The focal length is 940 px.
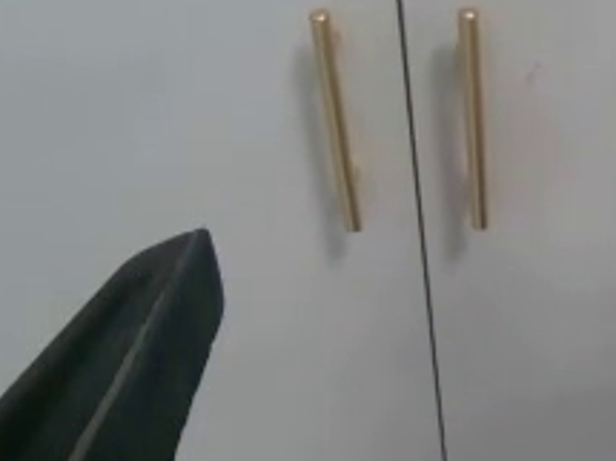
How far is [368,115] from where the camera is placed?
567mm

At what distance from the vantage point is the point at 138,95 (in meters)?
0.573

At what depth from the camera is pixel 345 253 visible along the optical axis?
0.633 meters

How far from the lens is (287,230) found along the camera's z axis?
2.052 feet

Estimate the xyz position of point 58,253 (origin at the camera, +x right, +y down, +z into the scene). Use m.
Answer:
(-0.157, 0.017, 0.653)

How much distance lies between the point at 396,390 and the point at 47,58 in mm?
335

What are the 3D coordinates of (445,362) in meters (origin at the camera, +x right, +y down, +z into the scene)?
(0.104, 0.099, 0.689)

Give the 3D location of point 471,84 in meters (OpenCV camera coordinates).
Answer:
(0.092, -0.081, 0.517)

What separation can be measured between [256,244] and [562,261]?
0.674 feet

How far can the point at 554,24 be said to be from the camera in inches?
20.13

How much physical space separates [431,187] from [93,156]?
0.205 m

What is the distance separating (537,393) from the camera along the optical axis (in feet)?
2.294

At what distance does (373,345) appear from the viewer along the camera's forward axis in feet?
2.240

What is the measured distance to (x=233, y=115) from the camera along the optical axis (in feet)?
1.888

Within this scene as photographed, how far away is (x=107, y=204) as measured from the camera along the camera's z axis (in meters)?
0.626

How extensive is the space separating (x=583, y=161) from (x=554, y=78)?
0.208 feet

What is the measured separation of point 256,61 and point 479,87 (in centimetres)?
12.7
